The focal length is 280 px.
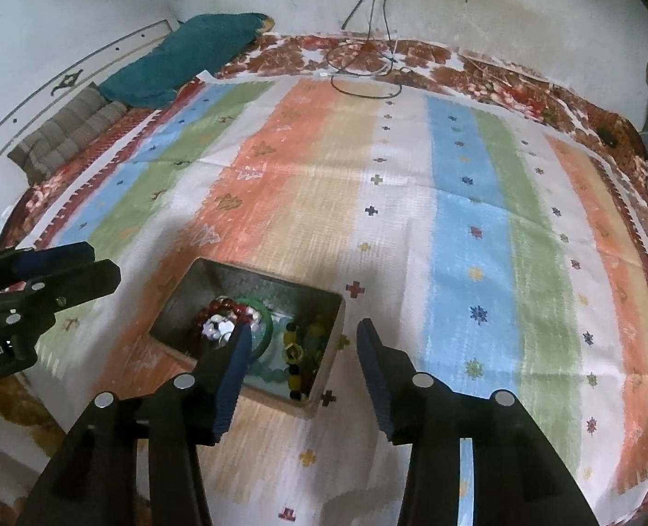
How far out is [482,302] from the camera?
0.890ft

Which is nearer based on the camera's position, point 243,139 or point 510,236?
point 510,236

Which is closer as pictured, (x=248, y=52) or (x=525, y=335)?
(x=525, y=335)

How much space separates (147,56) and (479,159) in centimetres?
100.8

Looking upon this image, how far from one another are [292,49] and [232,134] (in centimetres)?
54.0

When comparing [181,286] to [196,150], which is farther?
[196,150]

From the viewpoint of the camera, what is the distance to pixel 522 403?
0.668ft

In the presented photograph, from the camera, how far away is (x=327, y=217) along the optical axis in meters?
0.346

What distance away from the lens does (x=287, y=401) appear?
0.164 meters

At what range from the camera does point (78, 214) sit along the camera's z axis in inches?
14.44

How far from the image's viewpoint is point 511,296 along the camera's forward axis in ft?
0.903

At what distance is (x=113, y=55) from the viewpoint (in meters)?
0.601

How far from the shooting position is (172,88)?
0.612 m

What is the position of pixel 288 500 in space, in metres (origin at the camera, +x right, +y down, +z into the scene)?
(-0.024, 0.186, 0.161)

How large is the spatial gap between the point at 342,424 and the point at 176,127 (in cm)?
63.9

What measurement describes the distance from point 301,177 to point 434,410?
0.367 meters

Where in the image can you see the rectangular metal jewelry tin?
(330, 355)

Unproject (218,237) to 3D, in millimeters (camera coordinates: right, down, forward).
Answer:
(-126, -31, 324)
